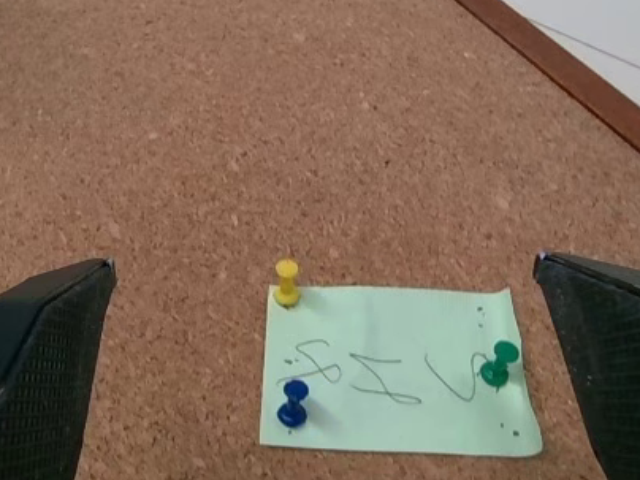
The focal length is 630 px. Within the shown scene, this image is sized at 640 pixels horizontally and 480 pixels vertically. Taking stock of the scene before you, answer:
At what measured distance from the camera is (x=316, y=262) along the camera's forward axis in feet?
0.668

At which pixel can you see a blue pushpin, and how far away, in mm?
(292, 403), 170 mm

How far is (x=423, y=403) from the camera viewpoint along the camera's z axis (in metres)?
0.176

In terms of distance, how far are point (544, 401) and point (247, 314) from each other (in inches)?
3.44

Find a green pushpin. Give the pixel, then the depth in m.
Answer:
[496, 363], 0.178 m

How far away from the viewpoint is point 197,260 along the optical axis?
20.1 cm

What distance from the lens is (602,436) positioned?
89 millimetres

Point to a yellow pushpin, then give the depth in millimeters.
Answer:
(285, 281), 185 millimeters

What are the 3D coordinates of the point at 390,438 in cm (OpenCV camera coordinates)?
(1.8, 5.3, 16.9)

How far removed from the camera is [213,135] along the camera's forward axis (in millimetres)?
236

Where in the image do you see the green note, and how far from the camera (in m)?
(398,390), 0.178 m

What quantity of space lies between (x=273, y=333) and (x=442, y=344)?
0.164 feet

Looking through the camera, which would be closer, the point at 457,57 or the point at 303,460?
the point at 303,460

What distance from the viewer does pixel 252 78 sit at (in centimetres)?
25.9

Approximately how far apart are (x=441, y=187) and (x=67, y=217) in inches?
5.19

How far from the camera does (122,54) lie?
0.265 metres

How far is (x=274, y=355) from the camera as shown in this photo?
18.1 cm

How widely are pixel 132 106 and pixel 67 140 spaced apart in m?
0.030

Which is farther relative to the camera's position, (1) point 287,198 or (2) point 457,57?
(2) point 457,57

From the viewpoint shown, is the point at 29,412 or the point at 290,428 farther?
the point at 290,428

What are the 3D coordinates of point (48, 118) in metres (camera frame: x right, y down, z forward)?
(-0.108, -0.049, 0.238)
